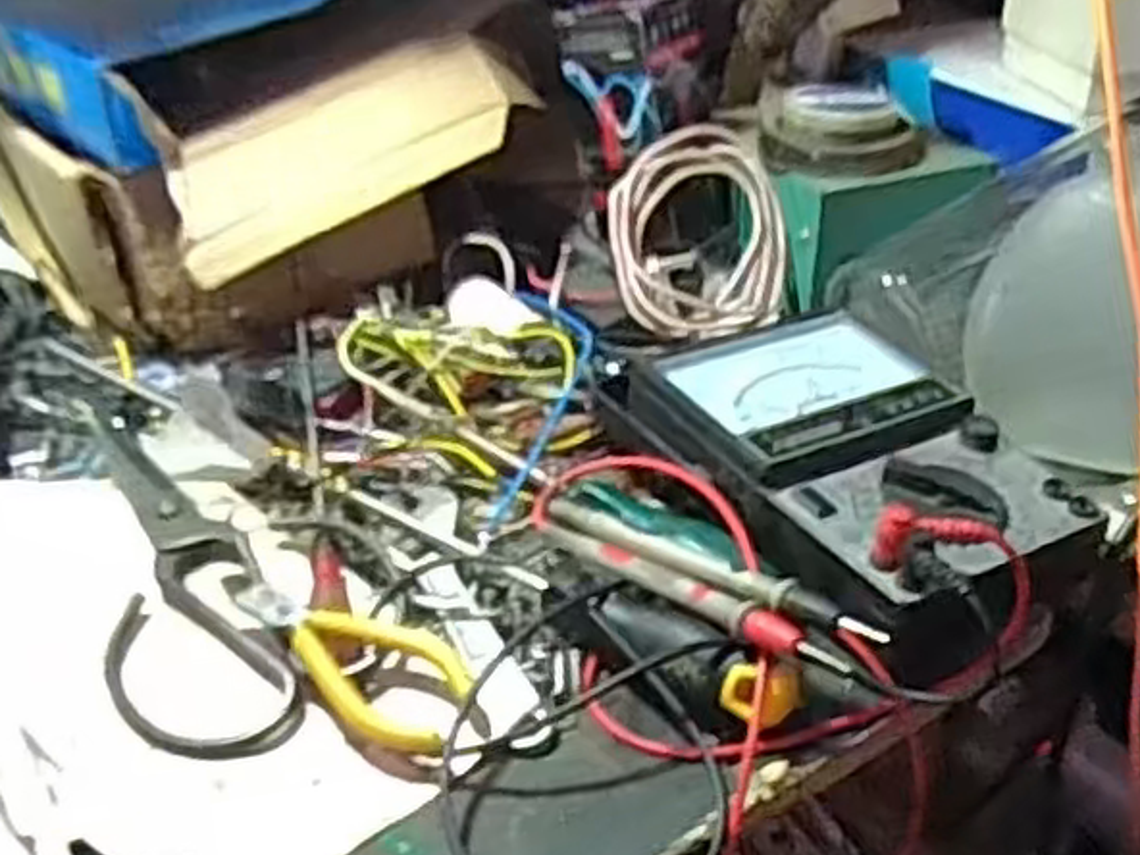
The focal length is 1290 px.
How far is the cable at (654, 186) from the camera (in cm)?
62.0
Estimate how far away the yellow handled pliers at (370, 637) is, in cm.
43.6
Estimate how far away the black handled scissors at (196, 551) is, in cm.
48.2
